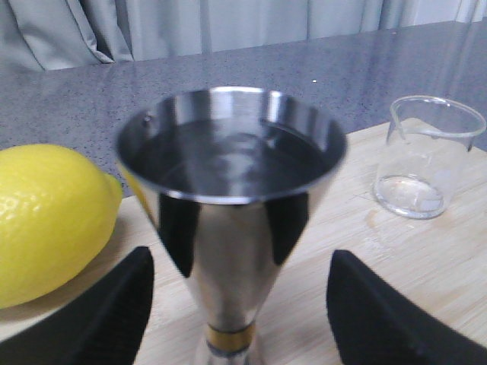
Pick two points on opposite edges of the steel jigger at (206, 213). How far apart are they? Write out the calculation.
True span: about 3.6 cm
Edges: (125, 178), (291, 250)
Apparent span = sqrt((291 - 125)^2 + (250 - 178)^2) = 181 px
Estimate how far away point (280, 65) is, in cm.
52.4
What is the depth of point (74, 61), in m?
0.496
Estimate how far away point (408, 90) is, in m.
0.455
